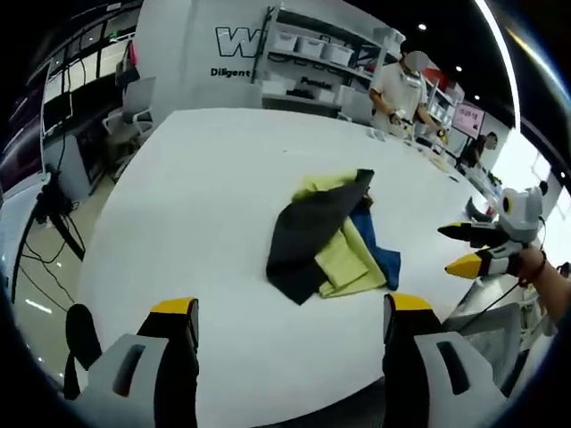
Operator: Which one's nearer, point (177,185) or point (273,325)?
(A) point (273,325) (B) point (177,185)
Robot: (A) point (273,325)
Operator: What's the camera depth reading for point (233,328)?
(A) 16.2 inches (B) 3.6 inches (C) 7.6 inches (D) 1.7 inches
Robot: (C) 7.6 inches
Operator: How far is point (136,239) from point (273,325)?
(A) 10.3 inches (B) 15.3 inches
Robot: (A) 10.3 inches
